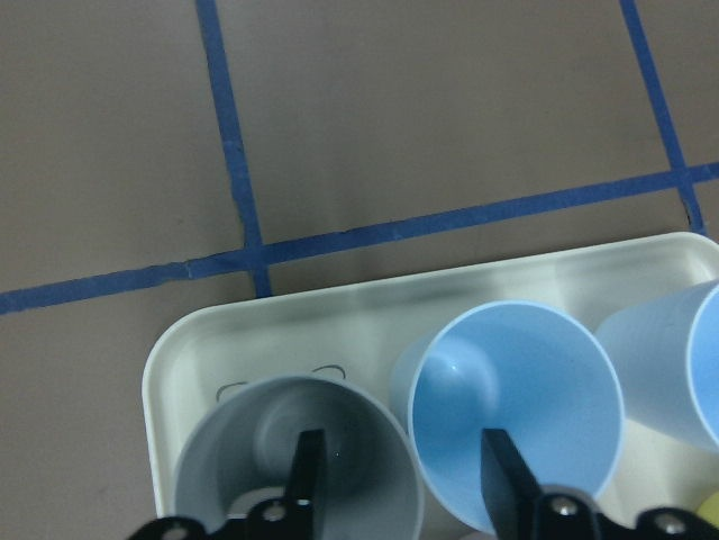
<question>Left/right offset of the IKEA cup at <515, 366> with respect to the end effector?</question>
<answer>right 5.4 cm</answer>
<question>Checking: how far is the IKEA cup at <515, 366> from my camera right now?</question>
<answer>roughly 22.7 cm</answer>
